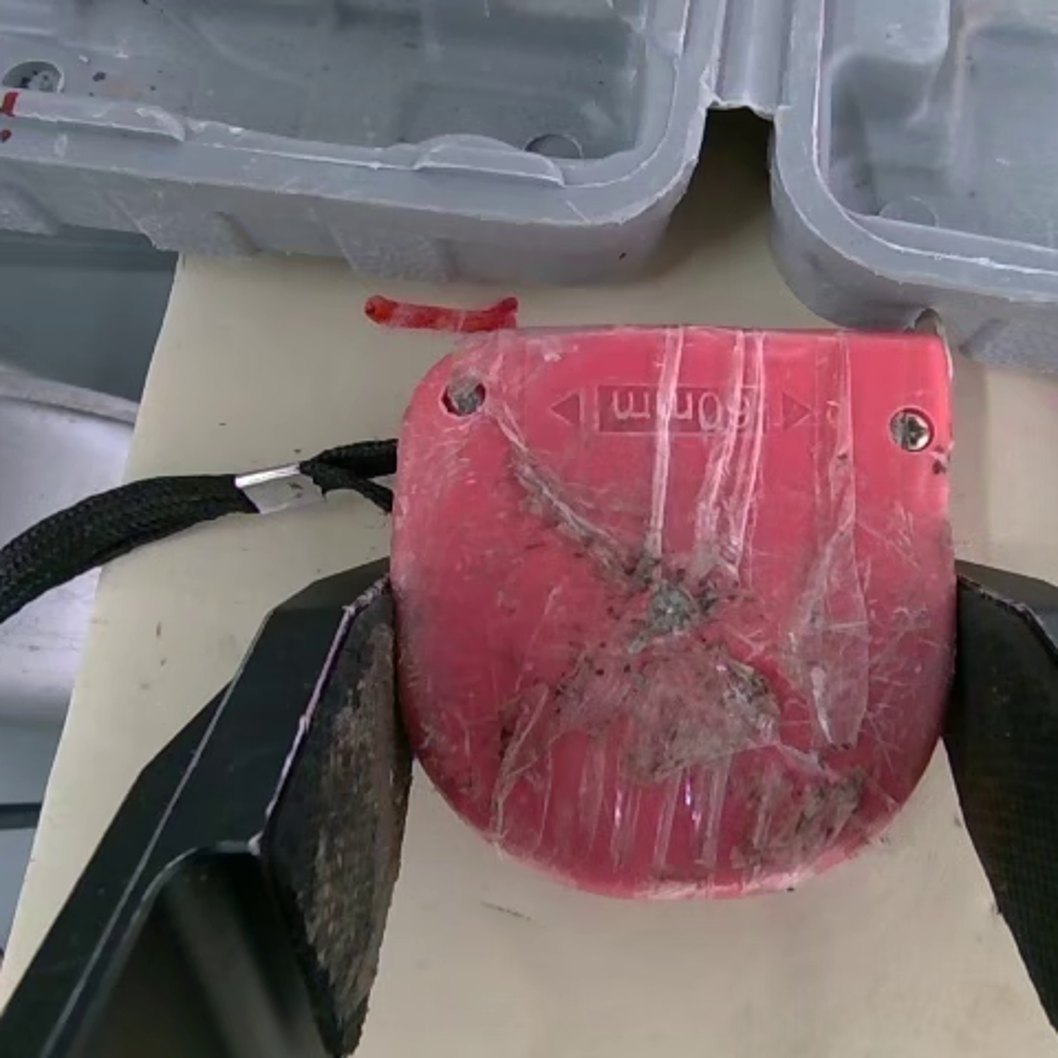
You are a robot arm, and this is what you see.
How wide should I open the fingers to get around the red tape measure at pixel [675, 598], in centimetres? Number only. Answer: 5.7
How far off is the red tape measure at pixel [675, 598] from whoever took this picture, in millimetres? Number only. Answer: 86
